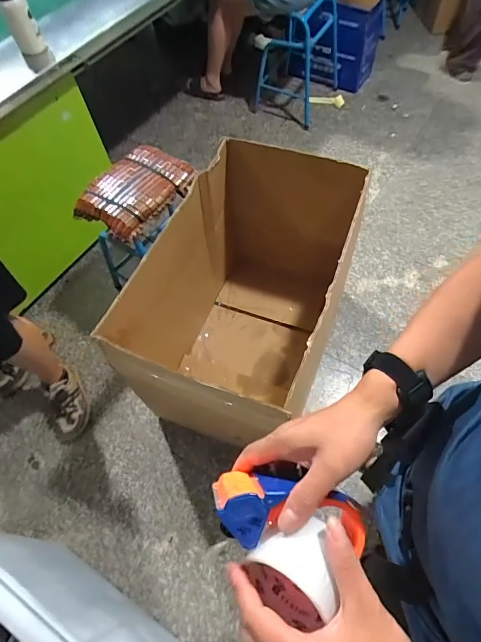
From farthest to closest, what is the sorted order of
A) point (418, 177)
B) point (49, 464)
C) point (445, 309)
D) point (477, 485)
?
point (418, 177)
point (49, 464)
point (445, 309)
point (477, 485)

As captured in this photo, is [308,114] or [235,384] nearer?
[235,384]

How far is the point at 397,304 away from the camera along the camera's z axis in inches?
62.57

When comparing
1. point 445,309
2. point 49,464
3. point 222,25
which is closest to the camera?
point 445,309

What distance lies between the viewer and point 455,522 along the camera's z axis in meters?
0.291

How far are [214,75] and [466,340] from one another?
212.8 cm

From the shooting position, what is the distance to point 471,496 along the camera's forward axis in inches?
11.05

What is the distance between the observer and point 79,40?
1.187 metres

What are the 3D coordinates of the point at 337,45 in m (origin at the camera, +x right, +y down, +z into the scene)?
(0.512, -1.431, 2.035)

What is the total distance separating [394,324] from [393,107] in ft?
5.226

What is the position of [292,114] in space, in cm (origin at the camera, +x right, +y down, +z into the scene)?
(28.3, -109.0, 208.2)

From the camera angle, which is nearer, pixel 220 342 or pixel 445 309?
pixel 445 309

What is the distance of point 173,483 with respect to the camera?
129.5 cm

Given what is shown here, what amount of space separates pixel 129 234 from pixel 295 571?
3.504 ft

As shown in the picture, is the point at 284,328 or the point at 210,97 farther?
the point at 210,97

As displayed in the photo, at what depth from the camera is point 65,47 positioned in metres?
1.236

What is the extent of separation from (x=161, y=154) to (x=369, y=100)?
66.61 inches

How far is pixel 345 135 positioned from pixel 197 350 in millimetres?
1471

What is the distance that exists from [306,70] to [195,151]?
78.0 cm

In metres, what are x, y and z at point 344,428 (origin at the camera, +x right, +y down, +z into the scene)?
(0.093, 0.096, 0.333)

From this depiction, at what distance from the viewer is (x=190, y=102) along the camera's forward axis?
2.161m

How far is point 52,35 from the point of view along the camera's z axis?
48.16 inches

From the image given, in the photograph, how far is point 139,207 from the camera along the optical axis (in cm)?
121.8
